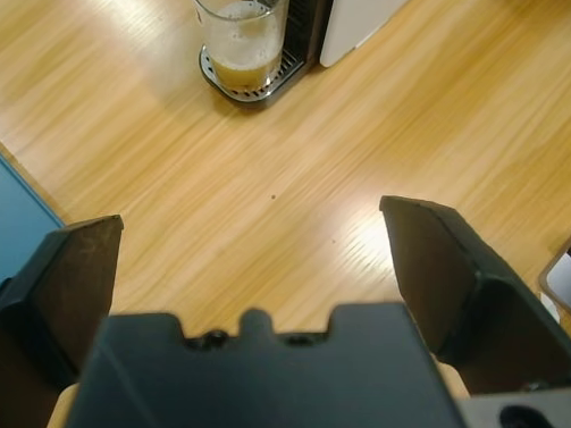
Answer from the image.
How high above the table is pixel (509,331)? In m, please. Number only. 0.230
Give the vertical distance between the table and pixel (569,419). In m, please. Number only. 0.254
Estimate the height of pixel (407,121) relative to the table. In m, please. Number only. 0.000
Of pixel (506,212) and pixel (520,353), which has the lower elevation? pixel (506,212)
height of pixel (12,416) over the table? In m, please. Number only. 0.229
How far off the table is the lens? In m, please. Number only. 0.305
